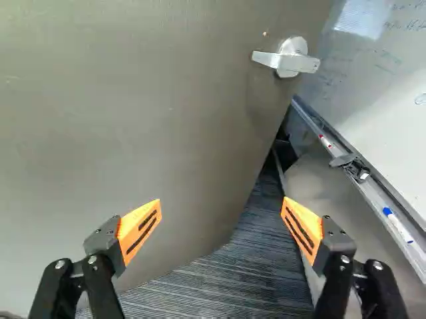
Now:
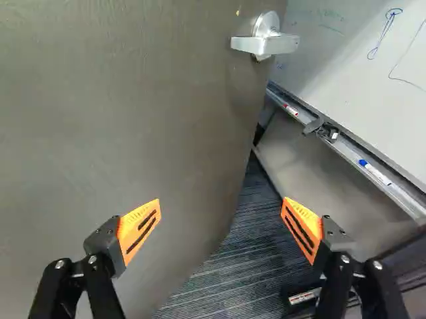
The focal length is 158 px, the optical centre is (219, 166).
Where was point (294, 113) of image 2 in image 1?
[327, 145]
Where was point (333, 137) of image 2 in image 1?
[361, 177]
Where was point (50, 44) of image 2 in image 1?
[116, 29]
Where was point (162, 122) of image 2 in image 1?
[180, 105]
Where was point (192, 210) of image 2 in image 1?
[192, 197]
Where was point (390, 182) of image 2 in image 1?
[411, 240]
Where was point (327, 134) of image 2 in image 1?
[356, 172]
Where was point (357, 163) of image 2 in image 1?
[379, 210]
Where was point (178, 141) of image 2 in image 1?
[190, 125]
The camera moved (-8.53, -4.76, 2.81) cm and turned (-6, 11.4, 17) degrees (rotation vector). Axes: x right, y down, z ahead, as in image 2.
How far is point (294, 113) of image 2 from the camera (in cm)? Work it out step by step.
In image 1: (327, 145)
Lens distortion: small
With the camera's turn undone = (327, 145) rotated by (6, -11.4, -17) degrees = (277, 107)
Parallax in x = 277 − 294 = -17 px
Pixels from centre = 277 − 219 = 58 px
Depth = (focal length × move right − pixels from centre × move ahead) ÷ parallax = (158 × (-8.53) − 58 × 2.81) ÷ (-17) = (-1347.74 − 162.98) ÷ (-17) = -1510.72 ÷ (-17) = 88.9 cm
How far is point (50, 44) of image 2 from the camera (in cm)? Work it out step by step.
In image 1: (116, 29)
Lens distortion: too large to triangulate
Estimated depth ≈ 13.1 cm
